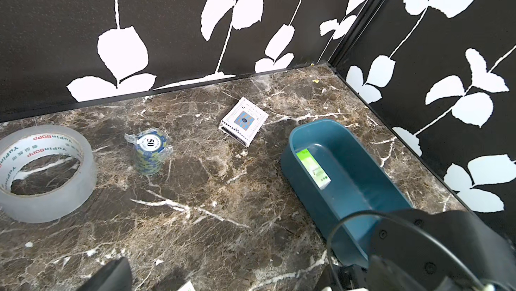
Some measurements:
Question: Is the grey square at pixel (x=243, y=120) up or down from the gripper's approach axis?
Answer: down

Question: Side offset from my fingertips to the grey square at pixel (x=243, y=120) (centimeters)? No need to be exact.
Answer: left by 2

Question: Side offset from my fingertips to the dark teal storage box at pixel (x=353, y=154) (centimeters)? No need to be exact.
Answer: right by 20

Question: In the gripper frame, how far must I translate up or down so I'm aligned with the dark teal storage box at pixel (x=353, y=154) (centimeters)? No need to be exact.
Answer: down by 16

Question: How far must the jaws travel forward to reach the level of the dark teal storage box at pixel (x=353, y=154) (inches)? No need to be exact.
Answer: 14

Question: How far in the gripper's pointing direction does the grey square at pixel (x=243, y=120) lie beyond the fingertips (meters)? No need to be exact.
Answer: 0.35

